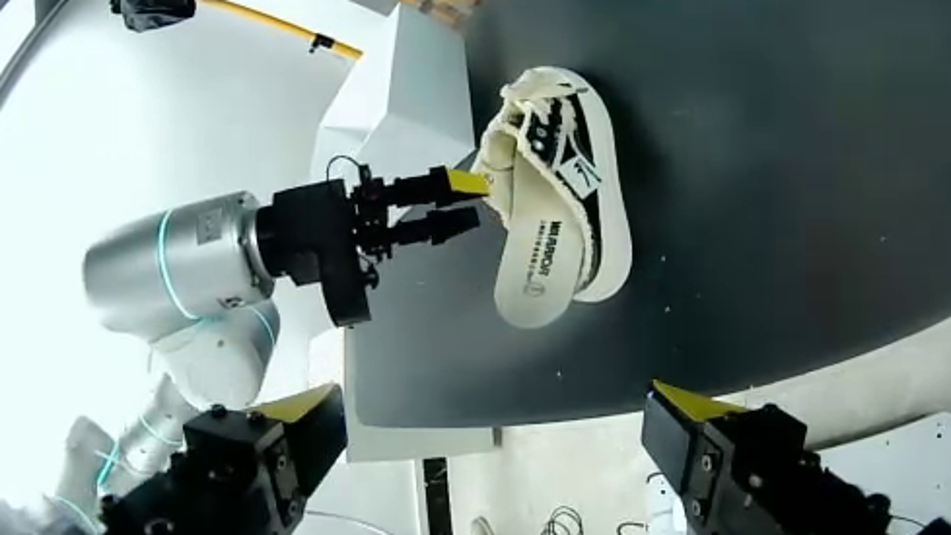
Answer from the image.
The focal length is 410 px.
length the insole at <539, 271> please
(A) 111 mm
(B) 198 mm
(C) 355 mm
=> A
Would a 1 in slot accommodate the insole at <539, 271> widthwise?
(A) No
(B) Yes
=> A
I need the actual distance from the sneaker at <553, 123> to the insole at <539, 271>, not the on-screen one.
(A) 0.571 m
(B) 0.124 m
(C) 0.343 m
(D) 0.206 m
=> B
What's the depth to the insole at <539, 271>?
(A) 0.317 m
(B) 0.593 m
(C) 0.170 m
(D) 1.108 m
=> A
